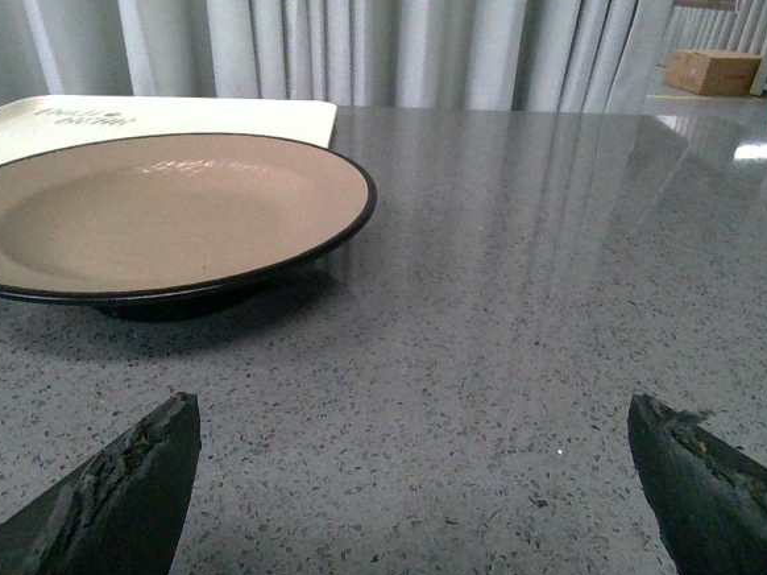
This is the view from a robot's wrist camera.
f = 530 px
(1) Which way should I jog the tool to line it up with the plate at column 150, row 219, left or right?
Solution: left
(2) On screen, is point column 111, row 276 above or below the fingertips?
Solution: above
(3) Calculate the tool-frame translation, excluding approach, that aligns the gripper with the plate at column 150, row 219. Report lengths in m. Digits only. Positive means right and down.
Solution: (-0.13, 0.05)
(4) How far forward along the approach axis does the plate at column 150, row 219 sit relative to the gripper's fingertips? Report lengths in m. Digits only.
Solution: 0.21
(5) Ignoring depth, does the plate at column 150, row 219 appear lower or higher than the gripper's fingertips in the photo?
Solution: higher
